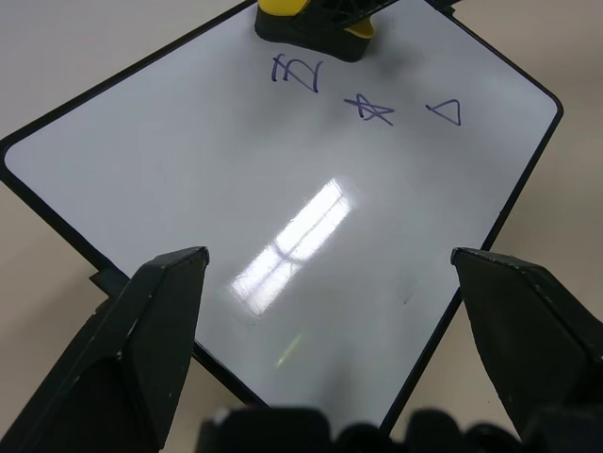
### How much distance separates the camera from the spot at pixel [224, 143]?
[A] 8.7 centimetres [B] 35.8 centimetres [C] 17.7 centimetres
[C] 17.7 centimetres

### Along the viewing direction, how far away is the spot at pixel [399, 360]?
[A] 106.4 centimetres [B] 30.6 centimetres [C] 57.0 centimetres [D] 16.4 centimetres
[D] 16.4 centimetres

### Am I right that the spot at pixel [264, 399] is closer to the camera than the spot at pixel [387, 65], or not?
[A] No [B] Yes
[B] Yes

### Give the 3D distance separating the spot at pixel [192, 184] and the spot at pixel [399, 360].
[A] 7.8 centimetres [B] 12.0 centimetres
[B] 12.0 centimetres

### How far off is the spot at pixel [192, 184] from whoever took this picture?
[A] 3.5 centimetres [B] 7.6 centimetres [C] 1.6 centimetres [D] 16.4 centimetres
[D] 16.4 centimetres

